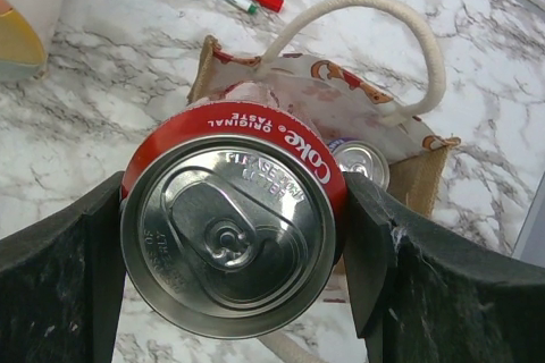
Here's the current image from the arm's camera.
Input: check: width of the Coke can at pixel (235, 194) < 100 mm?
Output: yep
